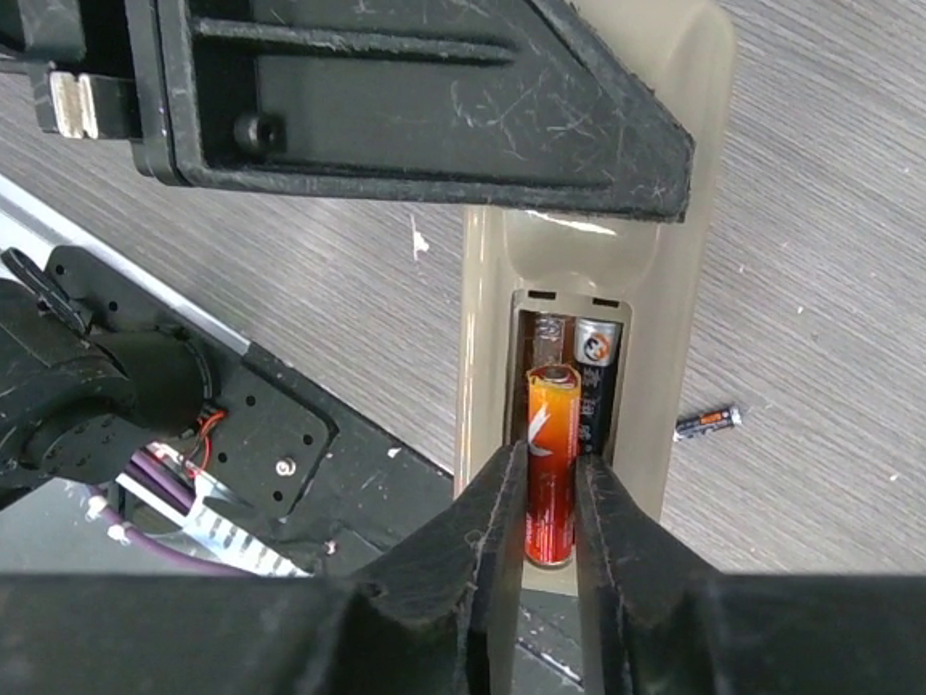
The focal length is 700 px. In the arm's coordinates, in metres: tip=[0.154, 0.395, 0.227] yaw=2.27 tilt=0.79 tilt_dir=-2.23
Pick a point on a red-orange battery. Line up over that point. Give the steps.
Red-orange battery: at (556, 384)
Going straight down, the gripper lands at: (548, 466)
Offset right in the picture ≈ 0.003 m
Offset up in the picture ≈ 0.019 m
Picture right, in the arm's axes = (cos(yaw), sin(yaw)) = (cos(2.27), sin(2.27)) = (-0.644, 0.765)
Picture up, in the arm's axes = (-sin(yaw), cos(yaw)) = (-0.765, -0.644)
Move = offset right × picture right + offset up × picture up = 0.003 × (-0.644, 0.765) + 0.019 × (-0.765, -0.644) = (-0.016, -0.010) m
New position = tip + move = (0.154, 0.395) + (-0.016, -0.010) = (0.138, 0.385) m
Length of the move = √((-0.016)² + (-0.010)²) = 0.019 m
Already lined up (within 0.02 m)? 0.019 < 0.02, so yes
